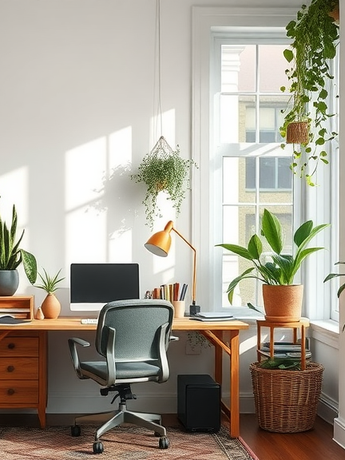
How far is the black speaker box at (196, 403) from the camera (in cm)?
428.5
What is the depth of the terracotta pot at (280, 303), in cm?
439.1
